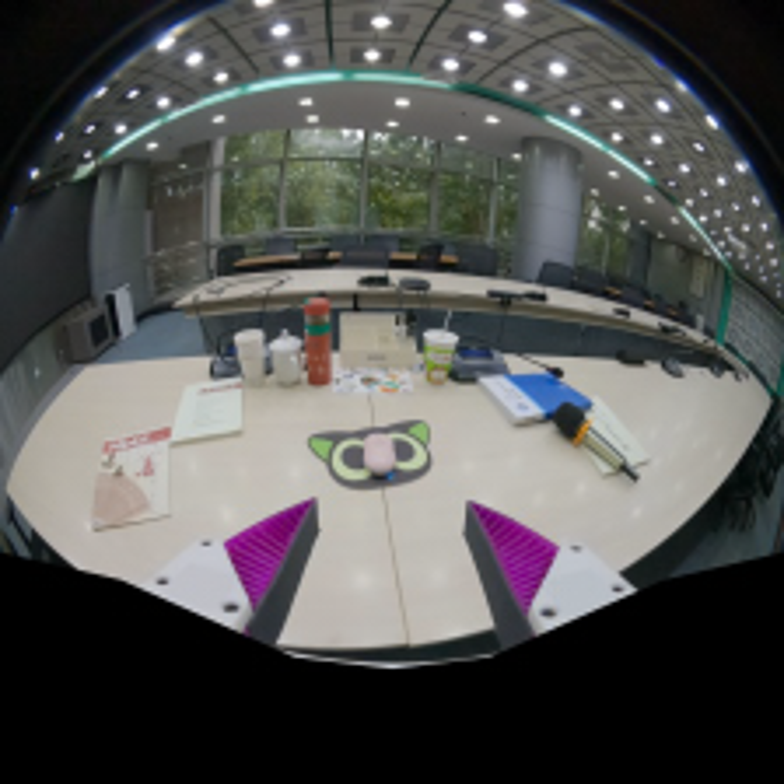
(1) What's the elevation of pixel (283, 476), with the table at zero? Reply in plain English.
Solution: Its height is 0 millimetres.
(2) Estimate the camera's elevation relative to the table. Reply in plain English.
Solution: The camera is at 403 millimetres.
